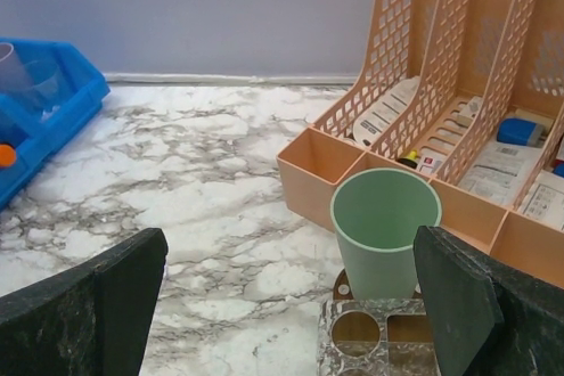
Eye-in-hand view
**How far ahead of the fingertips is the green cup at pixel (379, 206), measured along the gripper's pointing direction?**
15.9cm in the pointing direction.

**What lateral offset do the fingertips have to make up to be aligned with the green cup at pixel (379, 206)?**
It comes to 7.3cm to the right.

